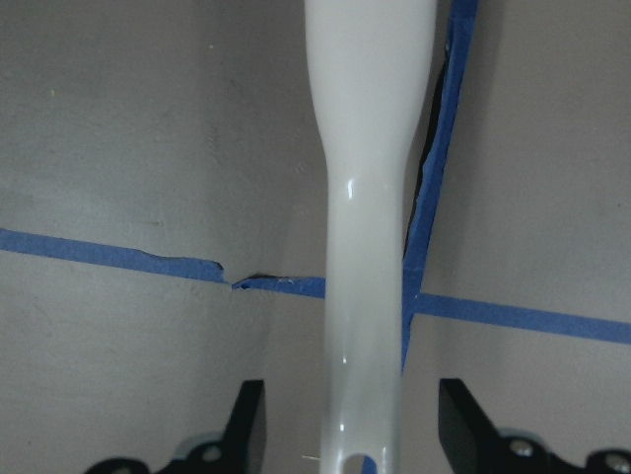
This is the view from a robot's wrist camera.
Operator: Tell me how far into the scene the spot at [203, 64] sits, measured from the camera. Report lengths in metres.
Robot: It's about 0.185 metres away.
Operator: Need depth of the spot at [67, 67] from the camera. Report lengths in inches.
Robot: Maybe 7.4 inches.
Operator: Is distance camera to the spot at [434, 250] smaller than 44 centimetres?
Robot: Yes.
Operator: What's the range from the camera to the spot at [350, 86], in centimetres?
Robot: 12.8 centimetres, roughly.
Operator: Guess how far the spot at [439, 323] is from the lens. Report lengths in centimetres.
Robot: Approximately 20.6 centimetres.
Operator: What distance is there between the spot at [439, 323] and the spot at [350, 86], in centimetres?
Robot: It's about 12.1 centimetres.
